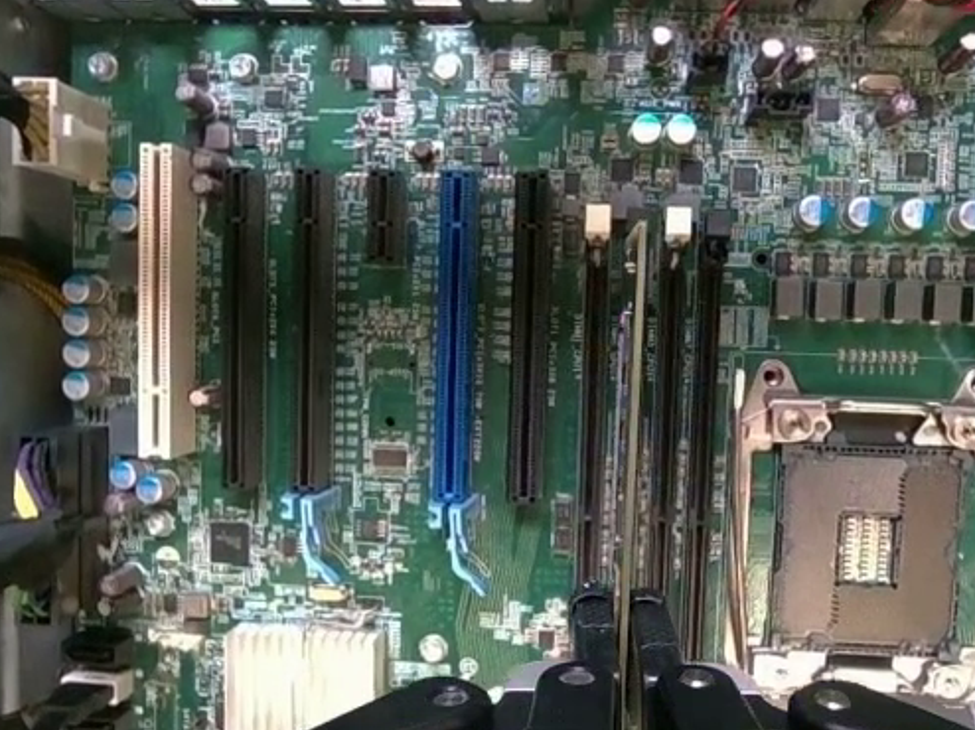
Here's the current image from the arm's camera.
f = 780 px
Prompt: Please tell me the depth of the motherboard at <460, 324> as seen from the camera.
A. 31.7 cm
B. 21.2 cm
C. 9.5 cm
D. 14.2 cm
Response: B.

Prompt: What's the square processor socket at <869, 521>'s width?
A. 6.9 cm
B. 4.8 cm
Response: B.

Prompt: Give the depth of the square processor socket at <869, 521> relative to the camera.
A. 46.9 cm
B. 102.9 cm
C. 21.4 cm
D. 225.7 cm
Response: C.

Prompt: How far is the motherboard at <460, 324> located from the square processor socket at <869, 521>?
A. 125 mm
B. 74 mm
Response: A.

